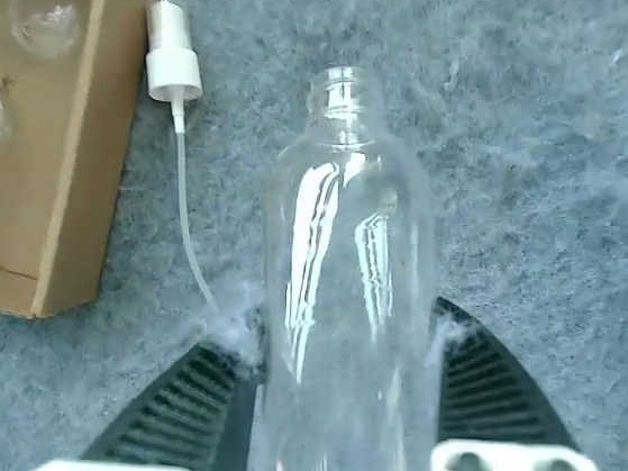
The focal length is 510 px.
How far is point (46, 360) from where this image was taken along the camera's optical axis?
0.875 feet

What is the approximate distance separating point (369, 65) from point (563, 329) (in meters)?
0.140

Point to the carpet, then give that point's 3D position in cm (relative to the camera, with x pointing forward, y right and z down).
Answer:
(574, 144), at (20.9, 10.7, -3.7)

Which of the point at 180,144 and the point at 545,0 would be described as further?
the point at 180,144

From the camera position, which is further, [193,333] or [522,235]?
[193,333]

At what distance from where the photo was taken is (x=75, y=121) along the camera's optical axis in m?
0.208

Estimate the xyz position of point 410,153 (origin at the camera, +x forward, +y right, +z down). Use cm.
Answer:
(22.2, 4.2, -3.6)

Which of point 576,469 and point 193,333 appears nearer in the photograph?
point 576,469

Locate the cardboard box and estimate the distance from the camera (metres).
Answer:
(73, 165), 0.208 metres

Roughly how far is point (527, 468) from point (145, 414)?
64mm

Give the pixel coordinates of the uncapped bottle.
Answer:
(343, 220)

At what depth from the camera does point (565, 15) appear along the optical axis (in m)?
0.208

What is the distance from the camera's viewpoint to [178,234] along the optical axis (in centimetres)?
24.7

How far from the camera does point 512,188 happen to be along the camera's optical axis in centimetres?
21.5

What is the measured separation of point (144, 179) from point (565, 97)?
0.193m

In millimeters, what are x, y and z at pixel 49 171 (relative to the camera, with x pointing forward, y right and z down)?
(260, -135, -33)

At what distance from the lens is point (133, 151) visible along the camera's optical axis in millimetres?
250

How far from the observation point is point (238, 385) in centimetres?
10.3

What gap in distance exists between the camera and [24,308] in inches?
8.51

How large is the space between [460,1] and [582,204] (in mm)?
99
